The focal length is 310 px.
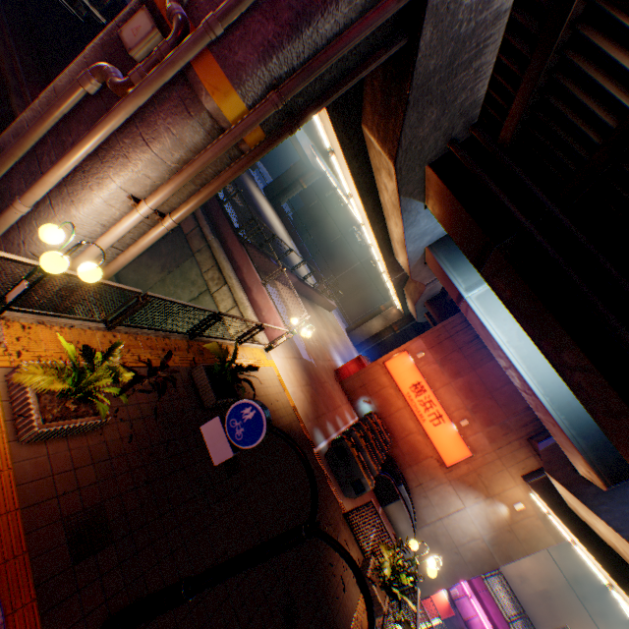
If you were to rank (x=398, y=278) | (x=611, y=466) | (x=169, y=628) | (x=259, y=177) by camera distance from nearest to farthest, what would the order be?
(x=169, y=628) < (x=611, y=466) < (x=398, y=278) < (x=259, y=177)

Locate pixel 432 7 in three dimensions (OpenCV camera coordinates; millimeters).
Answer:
(1571, -4074, 4172)

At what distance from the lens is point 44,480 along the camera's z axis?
426 centimetres

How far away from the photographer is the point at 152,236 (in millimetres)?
5656

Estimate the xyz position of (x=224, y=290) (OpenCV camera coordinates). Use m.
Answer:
(-4.20, -1.12, 14.68)

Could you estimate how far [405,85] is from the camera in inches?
206

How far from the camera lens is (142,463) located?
221 inches

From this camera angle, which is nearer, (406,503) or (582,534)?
(582,534)

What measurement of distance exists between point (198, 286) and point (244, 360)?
612 centimetres

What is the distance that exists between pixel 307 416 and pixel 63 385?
989cm

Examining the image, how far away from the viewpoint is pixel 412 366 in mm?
19031

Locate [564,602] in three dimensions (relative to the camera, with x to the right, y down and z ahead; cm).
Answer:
(2704, 3118, 3400)

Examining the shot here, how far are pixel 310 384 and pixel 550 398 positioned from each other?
9487 mm

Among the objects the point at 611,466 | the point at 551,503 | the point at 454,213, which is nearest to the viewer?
the point at 454,213

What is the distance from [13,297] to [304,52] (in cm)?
540

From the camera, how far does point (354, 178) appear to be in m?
8.89

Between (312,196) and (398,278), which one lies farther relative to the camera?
(312,196)

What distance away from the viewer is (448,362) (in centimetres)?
1859

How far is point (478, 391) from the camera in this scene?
58.6ft

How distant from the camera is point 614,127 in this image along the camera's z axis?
15.6 ft

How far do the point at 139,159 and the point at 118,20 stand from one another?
2815 mm

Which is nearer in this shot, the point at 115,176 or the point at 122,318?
the point at 115,176

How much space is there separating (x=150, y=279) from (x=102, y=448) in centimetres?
1288
